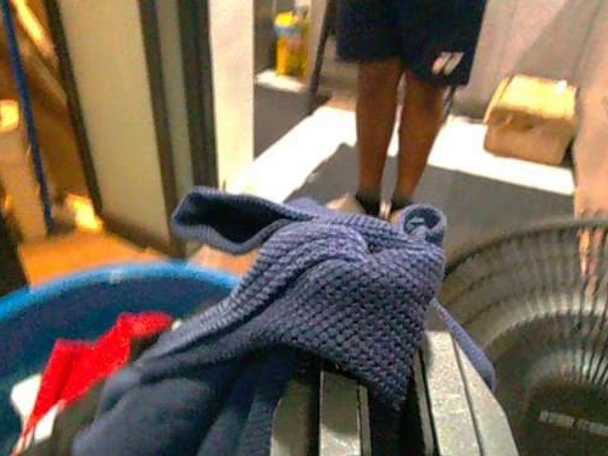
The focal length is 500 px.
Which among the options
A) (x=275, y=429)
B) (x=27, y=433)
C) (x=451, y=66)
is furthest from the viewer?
(x=451, y=66)

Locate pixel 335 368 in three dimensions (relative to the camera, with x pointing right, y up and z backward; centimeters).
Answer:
(0.5, -2.2, -7.7)

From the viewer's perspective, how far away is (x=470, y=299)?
389 mm

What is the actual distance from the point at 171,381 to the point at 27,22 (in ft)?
4.40

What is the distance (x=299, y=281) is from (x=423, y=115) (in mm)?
1151

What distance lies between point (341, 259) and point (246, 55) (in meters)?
1.23

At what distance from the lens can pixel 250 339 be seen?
0.276 feet

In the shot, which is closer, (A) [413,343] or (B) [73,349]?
(A) [413,343]

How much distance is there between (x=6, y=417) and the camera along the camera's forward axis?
1.325 feet

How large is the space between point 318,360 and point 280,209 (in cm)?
3.6

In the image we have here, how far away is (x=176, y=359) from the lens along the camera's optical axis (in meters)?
0.11

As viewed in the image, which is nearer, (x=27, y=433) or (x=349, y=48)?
(x=27, y=433)

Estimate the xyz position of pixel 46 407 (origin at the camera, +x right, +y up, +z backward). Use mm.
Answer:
(-210, -147, -400)

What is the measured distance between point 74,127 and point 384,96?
0.73 metres

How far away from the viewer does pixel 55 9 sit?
1031mm

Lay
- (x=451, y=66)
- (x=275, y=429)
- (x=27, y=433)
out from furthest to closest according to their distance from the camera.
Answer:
(x=451, y=66) > (x=27, y=433) > (x=275, y=429)

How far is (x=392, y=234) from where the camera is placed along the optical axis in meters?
0.09

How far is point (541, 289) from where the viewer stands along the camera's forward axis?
37.6 centimetres

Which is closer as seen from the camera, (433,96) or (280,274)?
(280,274)

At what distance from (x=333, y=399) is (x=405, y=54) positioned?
112.2 cm

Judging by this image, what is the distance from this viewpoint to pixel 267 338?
8.1 cm

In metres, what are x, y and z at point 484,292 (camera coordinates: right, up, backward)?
(0.145, -0.052, -0.386)

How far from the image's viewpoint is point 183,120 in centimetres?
110.4
